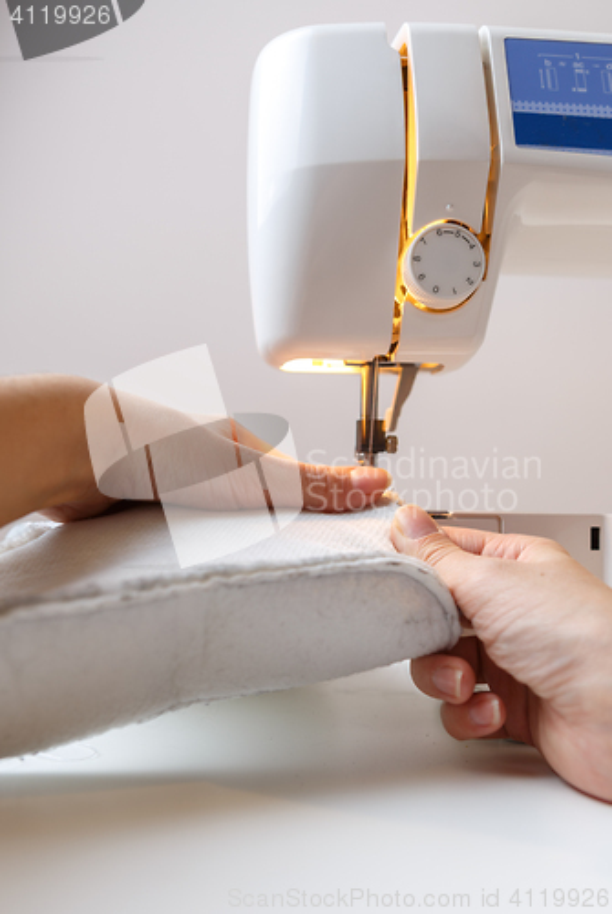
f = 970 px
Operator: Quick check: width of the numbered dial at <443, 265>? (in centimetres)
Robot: 3.2
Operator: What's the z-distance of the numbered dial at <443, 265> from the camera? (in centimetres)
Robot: 35.2
